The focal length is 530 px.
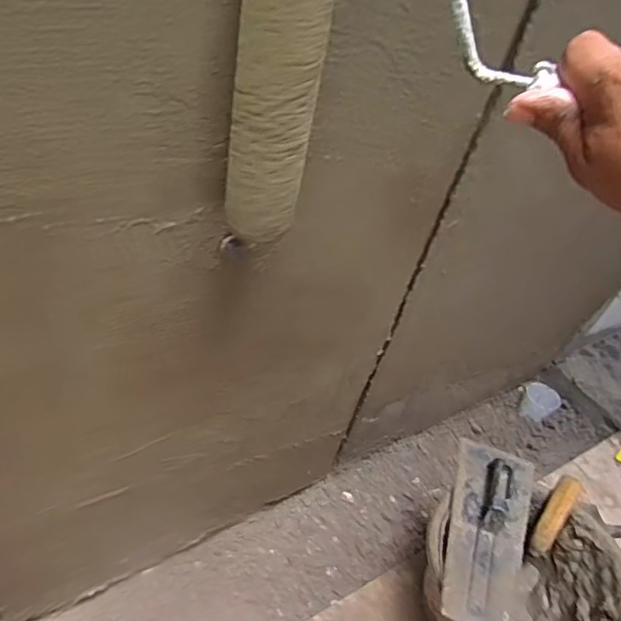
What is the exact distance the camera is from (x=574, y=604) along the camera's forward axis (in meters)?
0.82

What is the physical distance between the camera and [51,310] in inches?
15.99

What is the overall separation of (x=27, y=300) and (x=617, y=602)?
2.757 ft

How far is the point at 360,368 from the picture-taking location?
80.6 centimetres

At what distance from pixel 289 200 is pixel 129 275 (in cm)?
14.6

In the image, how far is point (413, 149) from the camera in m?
0.55

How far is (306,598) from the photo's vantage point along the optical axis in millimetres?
877

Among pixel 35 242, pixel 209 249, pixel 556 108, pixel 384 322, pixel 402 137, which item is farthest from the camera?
pixel 384 322

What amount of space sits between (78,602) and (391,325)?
655mm

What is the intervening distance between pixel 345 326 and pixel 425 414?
0.49 m

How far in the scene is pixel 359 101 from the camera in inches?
18.72

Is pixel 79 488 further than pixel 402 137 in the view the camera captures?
Yes

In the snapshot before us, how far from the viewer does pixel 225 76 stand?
38.7 cm

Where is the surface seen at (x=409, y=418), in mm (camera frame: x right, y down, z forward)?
(190, 219, 1075)

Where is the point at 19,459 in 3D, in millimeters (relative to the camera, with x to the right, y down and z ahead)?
(-302, 154, 502)

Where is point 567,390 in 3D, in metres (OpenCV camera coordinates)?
(0.578, 0.195, 1.303)

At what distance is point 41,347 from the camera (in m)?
0.42

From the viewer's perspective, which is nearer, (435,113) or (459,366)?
(435,113)

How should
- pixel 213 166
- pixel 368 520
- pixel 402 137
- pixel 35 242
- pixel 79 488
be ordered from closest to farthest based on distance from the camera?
1. pixel 35 242
2. pixel 213 166
3. pixel 402 137
4. pixel 79 488
5. pixel 368 520

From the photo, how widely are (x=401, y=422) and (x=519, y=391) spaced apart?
0.39m

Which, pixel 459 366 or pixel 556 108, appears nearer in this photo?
pixel 556 108

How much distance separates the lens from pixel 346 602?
839 mm

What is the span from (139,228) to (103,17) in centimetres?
14.8
